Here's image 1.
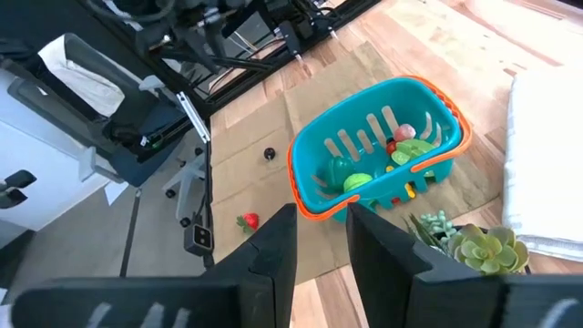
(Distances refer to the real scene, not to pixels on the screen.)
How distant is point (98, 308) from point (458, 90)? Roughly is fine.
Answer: Roughly 2 ft in a straight line.
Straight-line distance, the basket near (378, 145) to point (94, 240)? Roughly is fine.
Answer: roughly 9 ft
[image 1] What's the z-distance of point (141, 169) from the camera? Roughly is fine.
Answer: About 5 ft.
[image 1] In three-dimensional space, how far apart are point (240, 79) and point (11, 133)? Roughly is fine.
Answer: Roughly 9 ft.
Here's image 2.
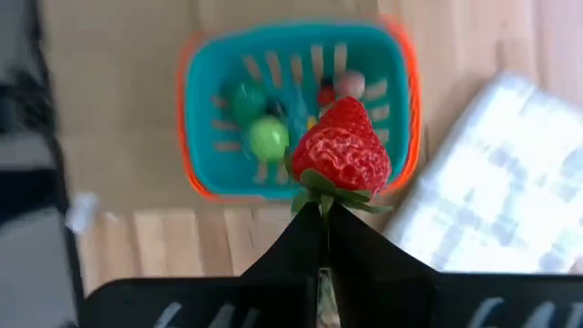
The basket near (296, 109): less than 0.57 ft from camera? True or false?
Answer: False
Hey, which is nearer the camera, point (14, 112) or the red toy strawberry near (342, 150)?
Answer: the red toy strawberry near (342, 150)
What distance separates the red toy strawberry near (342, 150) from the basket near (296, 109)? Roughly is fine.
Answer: The distance is about 1 ft.
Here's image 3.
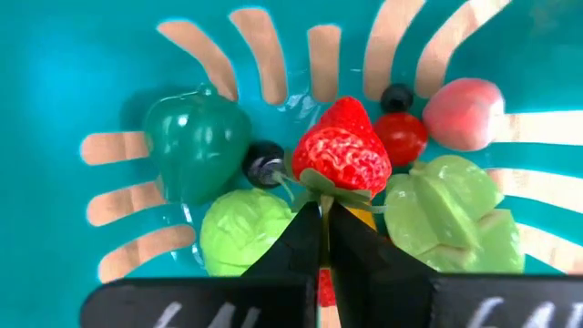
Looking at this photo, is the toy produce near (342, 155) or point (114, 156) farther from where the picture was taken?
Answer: Point (114, 156) sits farther back.
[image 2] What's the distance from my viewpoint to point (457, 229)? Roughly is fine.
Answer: About 1 ft from the camera.
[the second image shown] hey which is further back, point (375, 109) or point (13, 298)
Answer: I think point (13, 298).
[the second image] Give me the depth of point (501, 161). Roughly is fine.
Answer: Close to 1 ft.
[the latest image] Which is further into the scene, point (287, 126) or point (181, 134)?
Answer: That's point (287, 126).
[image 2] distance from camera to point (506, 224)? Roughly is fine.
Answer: Approximately 1 ft.
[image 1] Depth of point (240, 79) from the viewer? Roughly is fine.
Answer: Somewhere near 3 ft.
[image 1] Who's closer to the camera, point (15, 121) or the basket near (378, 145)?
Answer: The basket near (378, 145) is closer to the camera.
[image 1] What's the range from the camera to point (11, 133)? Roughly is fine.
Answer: Roughly 8 ft.
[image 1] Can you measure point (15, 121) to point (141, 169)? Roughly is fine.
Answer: Best guess: 5 ft.
